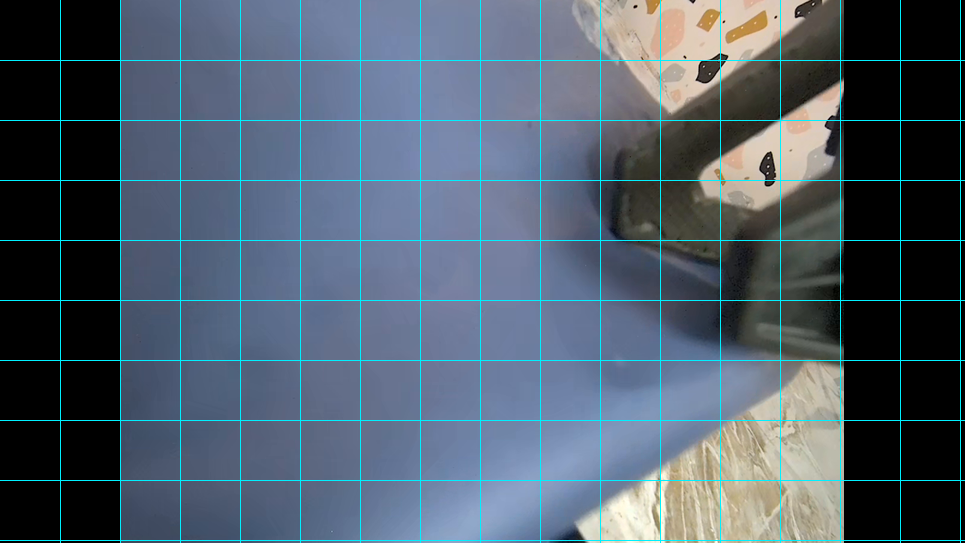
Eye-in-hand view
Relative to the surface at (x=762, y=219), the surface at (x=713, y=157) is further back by 2.6 cm.
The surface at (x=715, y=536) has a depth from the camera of 18.8 cm.
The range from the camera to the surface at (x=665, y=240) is 7.5 cm.
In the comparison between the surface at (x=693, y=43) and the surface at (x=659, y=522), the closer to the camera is the surface at (x=659, y=522).
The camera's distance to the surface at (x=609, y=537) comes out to 14.3 cm.
